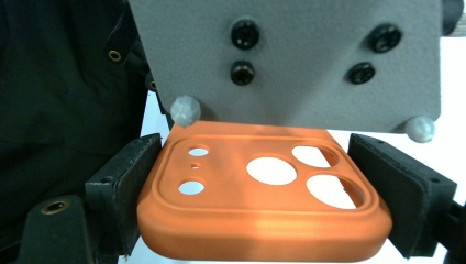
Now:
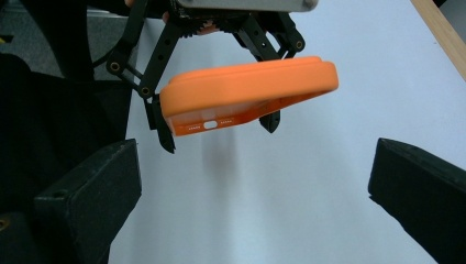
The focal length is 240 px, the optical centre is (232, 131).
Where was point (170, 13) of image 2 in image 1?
moved
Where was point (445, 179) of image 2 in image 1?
on the gripper
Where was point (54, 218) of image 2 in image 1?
on the gripper
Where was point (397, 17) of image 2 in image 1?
out of view
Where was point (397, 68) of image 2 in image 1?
out of view
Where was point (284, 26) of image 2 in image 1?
moved
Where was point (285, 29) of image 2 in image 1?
moved
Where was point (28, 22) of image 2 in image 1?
out of view
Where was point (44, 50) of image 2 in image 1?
out of view
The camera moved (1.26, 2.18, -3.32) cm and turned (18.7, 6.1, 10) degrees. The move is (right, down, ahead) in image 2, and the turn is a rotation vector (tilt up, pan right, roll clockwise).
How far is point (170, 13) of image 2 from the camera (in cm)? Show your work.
Same point in image 1: it moved, so can't triangulate
Depth ≈ 14.1 cm
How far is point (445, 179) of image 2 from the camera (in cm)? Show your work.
Same point in image 1: it moves with the camera, so can't triangulate
Depth ≈ 6.1 cm
